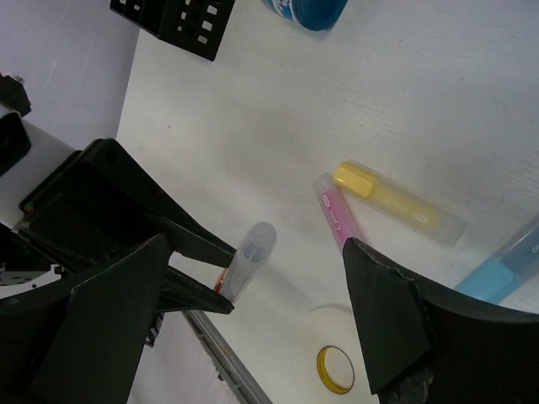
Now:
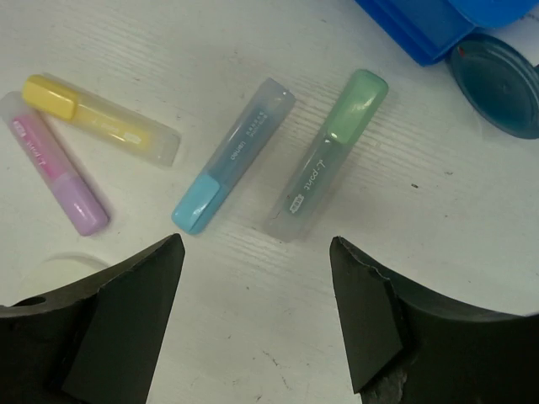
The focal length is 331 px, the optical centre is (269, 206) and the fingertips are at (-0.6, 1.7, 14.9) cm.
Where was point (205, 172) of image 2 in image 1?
[495, 259]
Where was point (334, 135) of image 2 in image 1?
out of view
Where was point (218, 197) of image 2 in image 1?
[510, 286]
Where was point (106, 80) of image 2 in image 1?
[399, 166]
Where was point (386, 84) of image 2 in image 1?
out of view
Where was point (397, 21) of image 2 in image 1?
out of view
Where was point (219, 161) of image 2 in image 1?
[515, 251]
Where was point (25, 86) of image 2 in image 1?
[337, 169]
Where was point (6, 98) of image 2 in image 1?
[320, 177]
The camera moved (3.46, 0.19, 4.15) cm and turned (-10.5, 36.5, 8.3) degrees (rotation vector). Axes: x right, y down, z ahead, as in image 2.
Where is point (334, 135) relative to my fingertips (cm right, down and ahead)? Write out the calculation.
In image 1: out of view, so can't triangulate
Depth ≈ 19.9 cm
Right of the camera = (x - centre x) · depth / focal length = (334 - 269) · 19.9 / 331 = 3.9 cm
Down from the camera = (y - centre y) · depth / focal length = (135 - 206) · 19.9 / 331 = -4.3 cm
From the fingertips = (right, down, depth) - fingertips = (3.9, -4.3, 19.9) - (-0.6, 1.7, 14.9) = (4.5, -6.0, 5.0) cm
Would closing now pinch that exact spot? no
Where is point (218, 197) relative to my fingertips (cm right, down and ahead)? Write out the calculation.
In image 1: (510, 286)
Lens distortion: small
Corrected for the turn = (510, 286) rotated by (10.5, -36.5, -8.3) degrees = (268, 199)
Shift in x = 268 - 218 = 50 px
Pixels from centre = 268 - 269 = -1 px
Depth = (focal length · move right - pixels from centre · move ahead) / shift = (331 · 3.46 - (-1) · 4.15) / 50 = (1145.26 - (-4.15)) / 50 = 1149.41 / 50 = 23.0 cm
Right of the camera = (x - centre x) · depth / focal length = (218 - 269) · 23.0 / 331 = -3.5 cm
Down from the camera = (y - centre y) · depth / focal length = (197 - 206) · 23.0 / 331 = -0.6 cm
From the fingertips = (right, down, depth) - fingertips = (-3.5, -0.6, 23.0) - (-0.6, 1.7, 14.9) = (-2.9, -2.3, 8.1) cm
Would closing now pinch that exact spot? no
